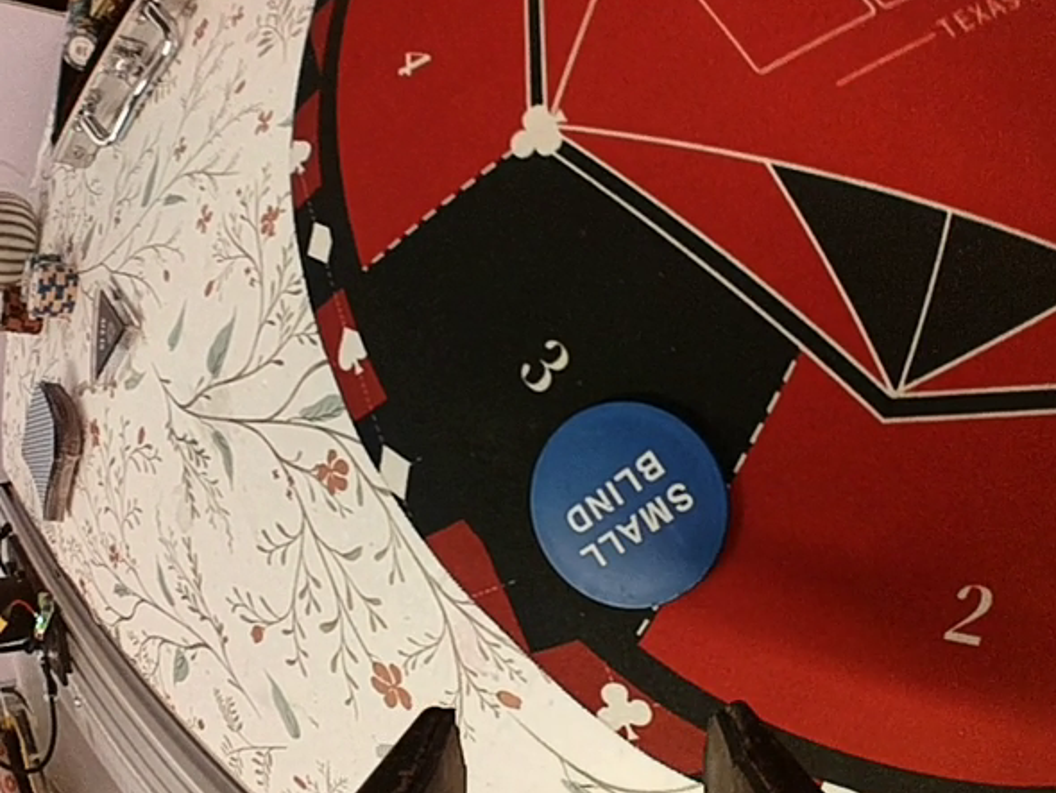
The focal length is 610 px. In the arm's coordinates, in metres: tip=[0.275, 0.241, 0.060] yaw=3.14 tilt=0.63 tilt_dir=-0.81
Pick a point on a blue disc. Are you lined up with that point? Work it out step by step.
Blue disc: pixel (630, 491)
Going straight down, the gripper lands at: (677, 639)
Offset right in the image ~ -0.010 m
Offset up in the image ~ 0.036 m
Image right, in the arm's axes = (cos(yaw), sin(yaw)) = (cos(3.14), sin(3.14)) = (-1.000, 0.002)
Image up, in the arm's axes = (-sin(yaw), cos(yaw)) = (-0.002, -1.000)
Move = offset right * image right + offset up * image up = -0.010 * (-1.000, 0.002) + 0.036 * (-0.002, -1.000) = (0.010, -0.036) m
New position = tip + move = (0.275, 0.241) + (0.010, -0.036) = (0.285, 0.205) m
Length of the move = sqrt(0.010**2 + (-0.036)**2) = 0.037 m
Lined up (within 0.02 m)? 0.037 >= 0.02, so no
